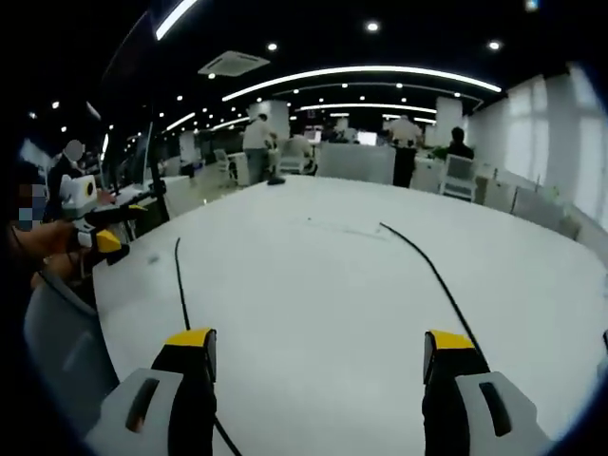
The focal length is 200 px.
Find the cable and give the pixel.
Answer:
(179, 276)

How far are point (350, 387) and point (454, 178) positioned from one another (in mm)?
2756

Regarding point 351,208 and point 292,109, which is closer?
point 351,208

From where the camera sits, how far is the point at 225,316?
0.267 metres

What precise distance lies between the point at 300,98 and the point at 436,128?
429.6cm

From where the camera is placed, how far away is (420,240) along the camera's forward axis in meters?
0.462

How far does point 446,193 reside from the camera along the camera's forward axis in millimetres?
2164

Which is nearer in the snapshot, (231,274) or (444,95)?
(231,274)

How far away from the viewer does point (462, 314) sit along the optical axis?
9.38 inches

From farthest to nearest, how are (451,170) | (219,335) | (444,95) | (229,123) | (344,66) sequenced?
(229,123), (444,95), (344,66), (451,170), (219,335)

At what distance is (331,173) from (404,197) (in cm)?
51.2

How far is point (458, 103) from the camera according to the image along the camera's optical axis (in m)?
3.662

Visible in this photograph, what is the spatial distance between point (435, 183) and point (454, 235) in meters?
2.743

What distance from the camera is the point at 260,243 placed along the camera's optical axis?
1.551ft

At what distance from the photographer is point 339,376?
0.186 m

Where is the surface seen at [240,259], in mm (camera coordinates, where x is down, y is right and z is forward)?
(52, -150, 410)

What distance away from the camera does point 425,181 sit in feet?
8.904

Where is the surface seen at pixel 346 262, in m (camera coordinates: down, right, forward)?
(0.054, 0.070, 0.394)
